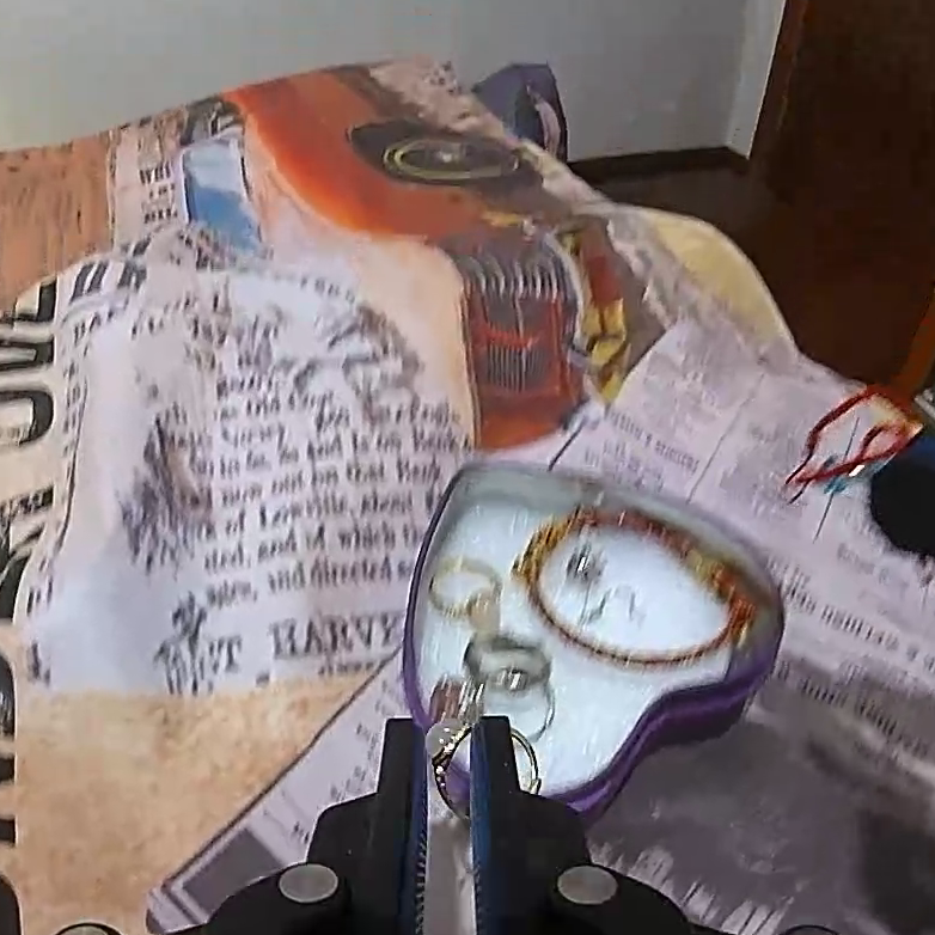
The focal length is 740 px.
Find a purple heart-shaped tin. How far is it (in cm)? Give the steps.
Location: (673, 726)
Edges: (404, 623), (772, 667)
Span in the image = sqrt((772 - 404)**2 + (667 - 623)**2) = 371 px
Real span ~ 9.3 cm
Depth = focal length * real span / span in the image = 740 * 9.3 / 371 = 18.5 cm
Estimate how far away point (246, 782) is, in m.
0.178
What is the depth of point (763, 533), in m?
0.230
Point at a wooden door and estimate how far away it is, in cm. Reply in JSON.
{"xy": [929, 26], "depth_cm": 110.0}
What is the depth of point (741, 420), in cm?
26.3
